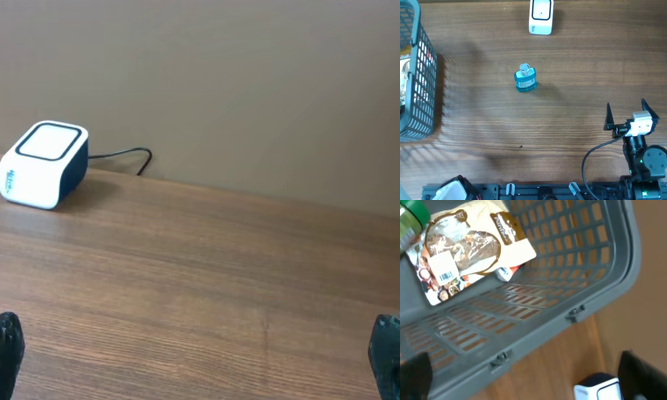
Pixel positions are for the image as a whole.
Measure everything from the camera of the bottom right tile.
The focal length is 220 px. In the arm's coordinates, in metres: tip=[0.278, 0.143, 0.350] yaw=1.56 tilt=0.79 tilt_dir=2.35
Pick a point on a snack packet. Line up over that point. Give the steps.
Snack packet: pixel (467, 248)
Going straight down, the gripper lands at: (411, 315)
Error right in the image ≈ 0.085 m
Error up in the image ≈ 0.122 m
Image right, in the arm's axes = (cos(yaw), sin(yaw)) = (cos(1.56), sin(1.56)) = (0.011, 1.000)
Image up, in the arm's axes = (-sin(yaw), cos(yaw)) = (-1.000, 0.011)
Move = error right × image right + error up × image up = 0.085 × (0.011, 1.000) + 0.122 × (-1.000, 0.011) = (-0.121, 0.086) m
Goal = tip + move = (0.278, 0.143) + (-0.121, 0.086) = (0.157, 0.229) m
Length of the move = √((-0.121)² + 0.086²) = 0.148 m
Lined up before moving (within 0.02 m)? 0.148 ≥ 0.02, so no
